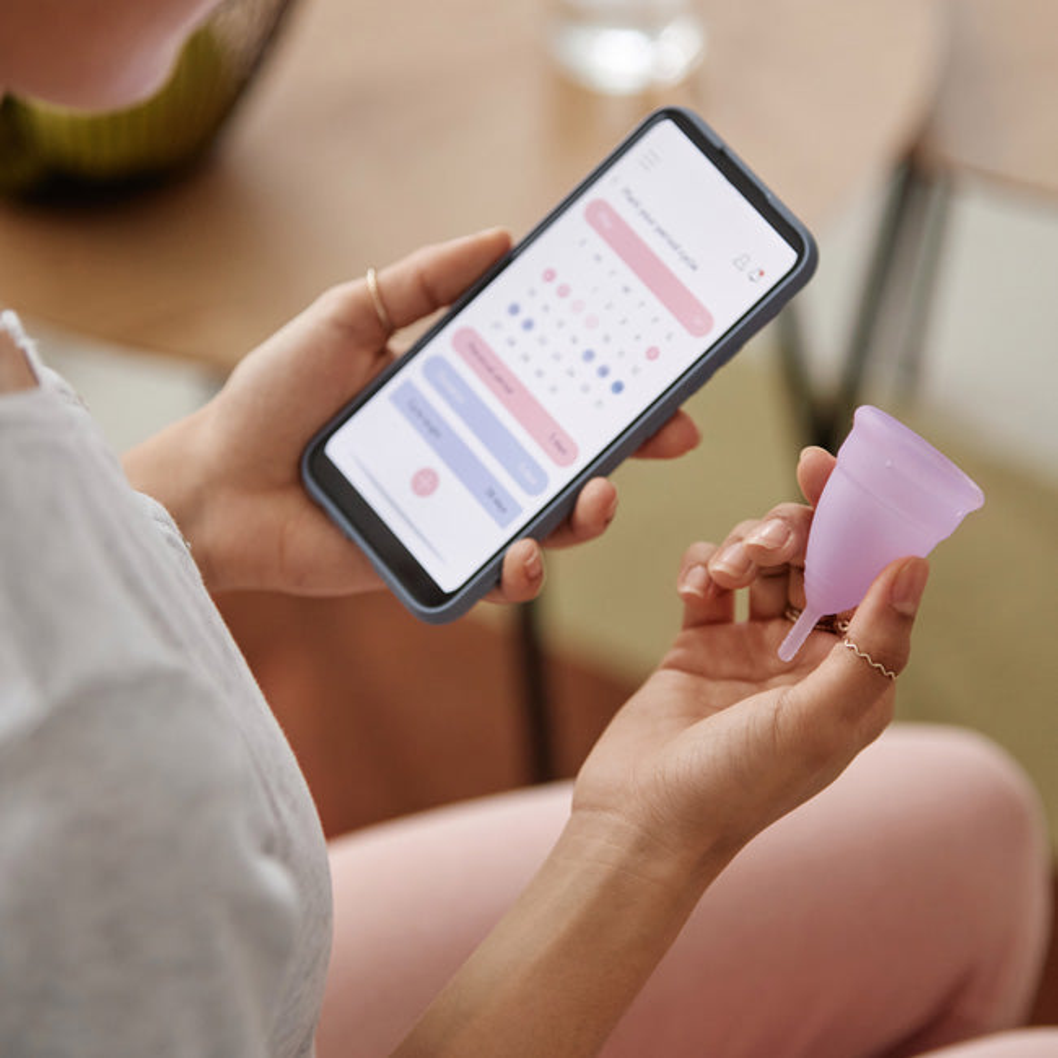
How long is the smartphone please? I need it in centimetres. No need to be exact. Leave out the unit.

16

Next: overall length of the purple menstrual cup. I need it in centimetres. No need to be exact. Leave out the unit.

6

teleop here, will the smartphone fit between the pads at 10 cm open? Return a boolean.

true

Can you tell me which is farther away, the smartphone or the purple menstrual cup?

smartphone

What's the biggest dimension of the thin gold ring @ column 378, row 301? I need it in centimetres. No need to be exact. Leave out the unit.

2

